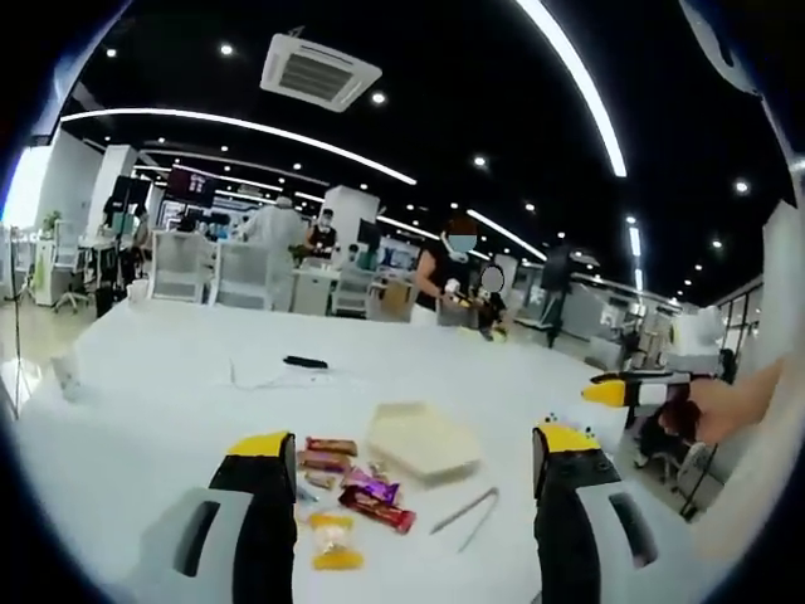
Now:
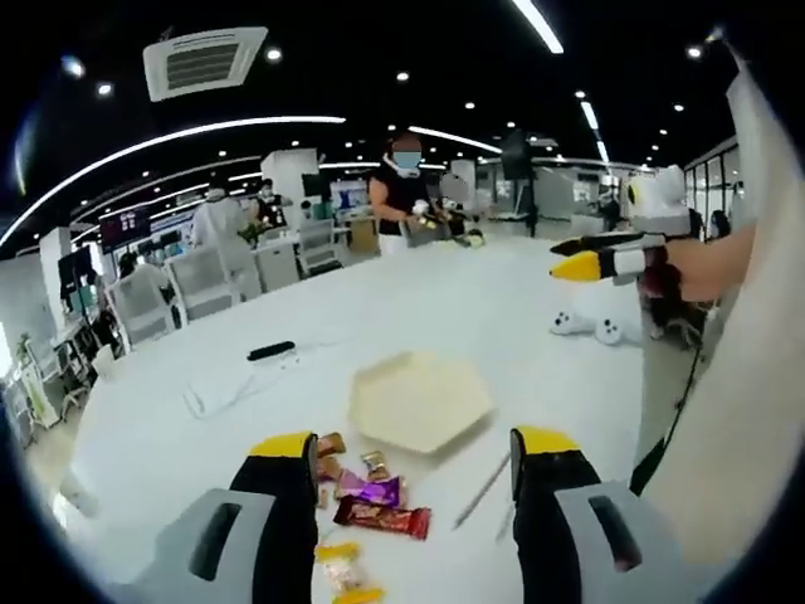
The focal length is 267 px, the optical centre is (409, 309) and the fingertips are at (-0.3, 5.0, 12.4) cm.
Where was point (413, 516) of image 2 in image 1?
[402, 514]
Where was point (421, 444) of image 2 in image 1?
[422, 466]
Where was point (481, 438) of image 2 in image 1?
[466, 480]
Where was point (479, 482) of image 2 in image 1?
[457, 507]
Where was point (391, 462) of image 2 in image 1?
[393, 473]
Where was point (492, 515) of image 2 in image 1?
[459, 534]
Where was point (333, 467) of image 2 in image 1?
[346, 463]
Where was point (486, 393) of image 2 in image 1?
[480, 448]
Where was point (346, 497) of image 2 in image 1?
[352, 486]
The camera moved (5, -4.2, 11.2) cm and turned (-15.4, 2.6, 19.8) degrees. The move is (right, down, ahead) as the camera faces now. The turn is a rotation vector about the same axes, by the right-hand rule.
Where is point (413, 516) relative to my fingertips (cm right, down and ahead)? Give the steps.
Match in image 1: (402, 514)
Lens distortion: large, but it mostly cancels out here
Without the rotation = (402, 514) rotated by (15.4, -2.6, -19.8) degrees = (441, 412)
Parallax in y = 412 - 516 = -104 px
Pixels from centre = 412 - 309 = 103 px
Depth = (focal length × move down - pixels from centre × move ahead) / parallax = (267 × (-4.2) - 103 × 11.2) / (-104) = (-1121.4 - 1153.6) / (-104) = -2275 / (-104) = 21.9 cm
Right of the camera ≈ 0.4 cm
Down from the camera ≈ 21.8 cm
Offset = (right, down, depth) - fingertips = (0.4, 21.8, 21.9) - (-0.3, 5.0, 12.4) = (0.7, 16.8, 9.5) cm
Would the fingertips close on that exact spot? no
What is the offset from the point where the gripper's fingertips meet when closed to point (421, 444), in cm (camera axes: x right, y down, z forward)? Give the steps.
Match in image 1: (422, 466)
Lens distortion: too large to triangulate
Depth ≈ 30.7 cm
Right of the camera ≈ 1.6 cm
Down from the camera ≈ 17.1 cm
Offset = (right, down, depth) - fingertips = (1.6, 17.1, 30.7) - (-0.3, 5.0, 12.4) = (1.9, 12.1, 18.3) cm
Would the fingertips close on that exact spot? no
